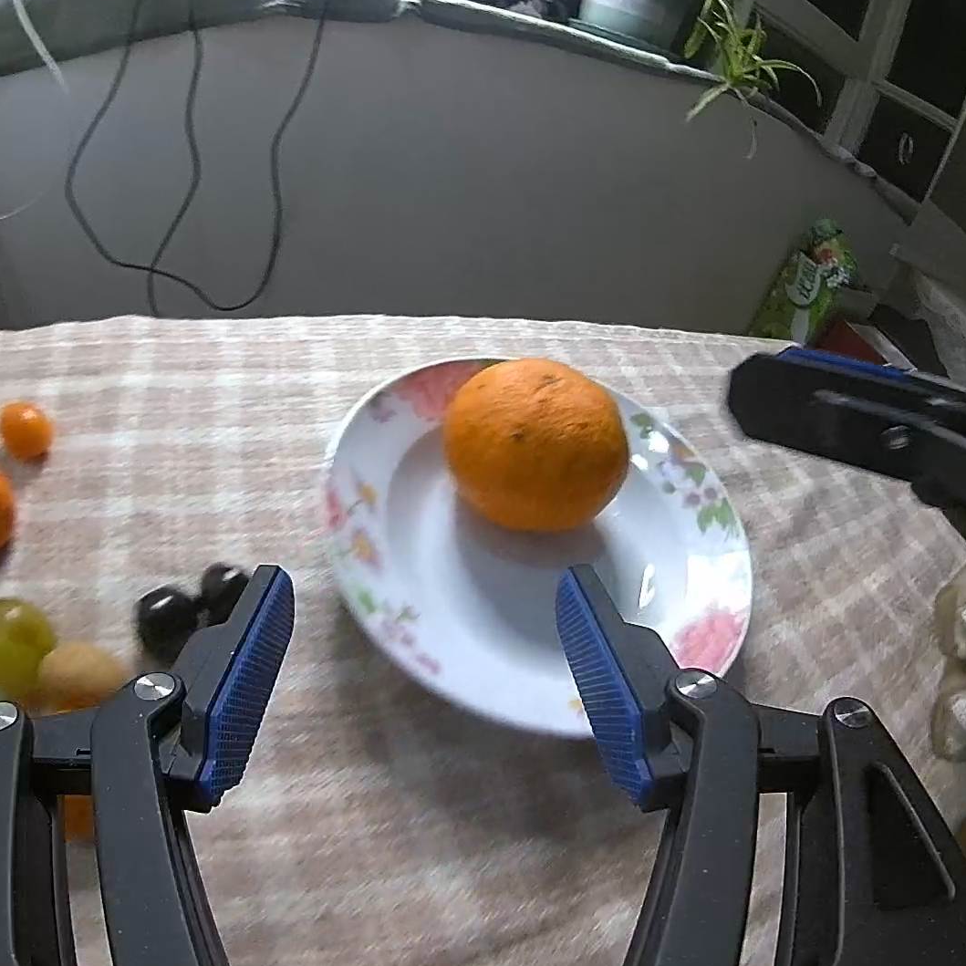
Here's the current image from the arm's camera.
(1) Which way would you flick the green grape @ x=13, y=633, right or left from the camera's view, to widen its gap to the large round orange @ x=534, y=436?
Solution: Left.
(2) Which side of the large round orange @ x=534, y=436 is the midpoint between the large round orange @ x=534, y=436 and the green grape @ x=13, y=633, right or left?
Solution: Left.
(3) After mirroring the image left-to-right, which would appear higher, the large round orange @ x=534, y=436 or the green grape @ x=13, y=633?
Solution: The large round orange.
